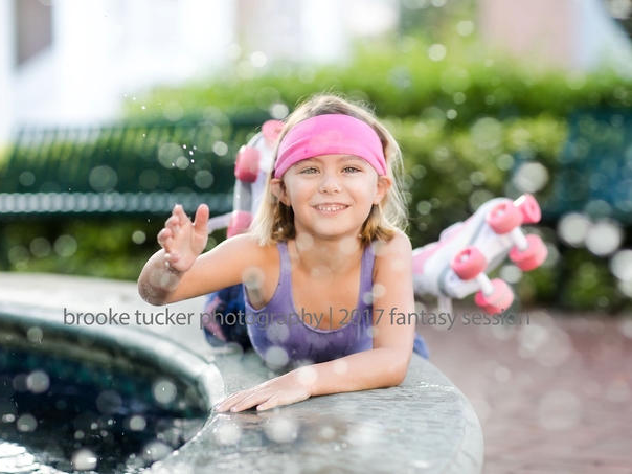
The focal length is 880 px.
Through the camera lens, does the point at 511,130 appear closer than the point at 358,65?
Yes

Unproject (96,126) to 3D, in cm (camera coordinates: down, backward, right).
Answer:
(-93, -741, -184)

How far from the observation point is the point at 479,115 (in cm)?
787

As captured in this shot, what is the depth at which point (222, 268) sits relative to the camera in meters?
2.29

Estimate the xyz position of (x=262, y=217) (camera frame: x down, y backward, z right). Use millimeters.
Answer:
(-55, -2447, -149)

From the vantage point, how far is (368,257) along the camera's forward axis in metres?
2.37

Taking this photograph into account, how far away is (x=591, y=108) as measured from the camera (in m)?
7.10

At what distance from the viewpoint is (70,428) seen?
2663 millimetres

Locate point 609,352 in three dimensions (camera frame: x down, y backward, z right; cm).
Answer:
(63, -483, 161)

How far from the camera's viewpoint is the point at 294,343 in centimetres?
241

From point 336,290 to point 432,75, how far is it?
19.6 ft

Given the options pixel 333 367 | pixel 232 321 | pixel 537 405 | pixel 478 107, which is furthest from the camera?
pixel 478 107

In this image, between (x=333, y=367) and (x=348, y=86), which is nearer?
(x=333, y=367)

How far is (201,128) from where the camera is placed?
6.72 metres

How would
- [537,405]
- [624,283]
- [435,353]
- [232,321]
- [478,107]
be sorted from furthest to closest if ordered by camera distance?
[478,107] > [624,283] > [435,353] > [537,405] > [232,321]

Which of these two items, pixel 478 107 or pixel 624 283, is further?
pixel 478 107

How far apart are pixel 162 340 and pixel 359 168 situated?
39.9 inches

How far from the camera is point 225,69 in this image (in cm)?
908

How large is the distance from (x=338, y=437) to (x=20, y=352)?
211 cm

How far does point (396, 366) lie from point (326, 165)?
0.53 metres

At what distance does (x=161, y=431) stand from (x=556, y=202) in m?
3.95

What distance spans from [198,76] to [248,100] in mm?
1190

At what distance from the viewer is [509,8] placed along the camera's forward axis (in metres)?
12.6
